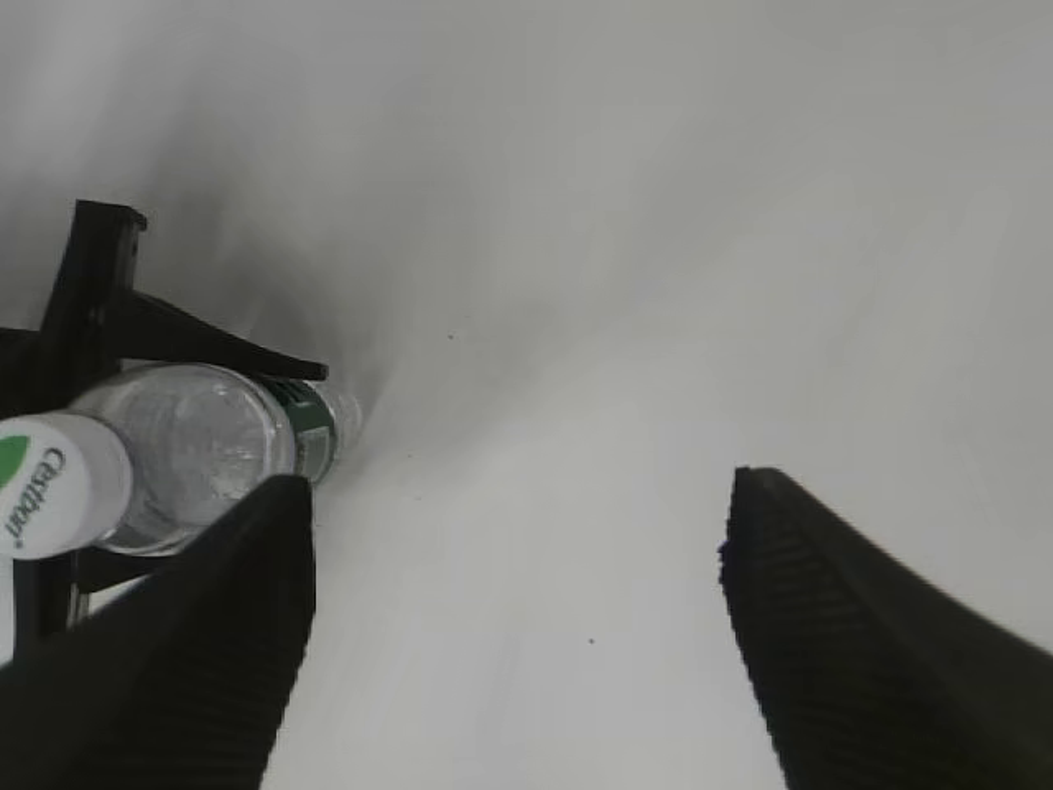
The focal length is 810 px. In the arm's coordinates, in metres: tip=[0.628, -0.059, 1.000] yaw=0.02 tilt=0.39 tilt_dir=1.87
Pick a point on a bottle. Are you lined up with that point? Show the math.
Bottle: pixel (214, 438)
Going straight down, the gripper lands at: (571, 398)
Offset right in the image: about -0.103 m
Offset up in the image: about -0.002 m
Image right, in the arm's axes = (cos(yaw), sin(yaw)) = (cos(0.02), sin(0.02)) = (1.000, 0.020)
Image up, in the arm's axes = (-sin(yaw), cos(yaw)) = (-0.020, 1.000)
Move = offset right * image right + offset up * image up = -0.103 * (1.000, 0.020) + (-0.002) * (-0.020, 1.000) = (-0.103, -0.004) m
Target = tip + move = (0.628, -0.059) + (-0.103, -0.004) = (0.525, -0.063) m
Length of the move = sqrt((-0.103)^2 + (-0.004)^2) = 0.103 m
Lined up (within 0.02 m)? 0.103 >= 0.02, so no
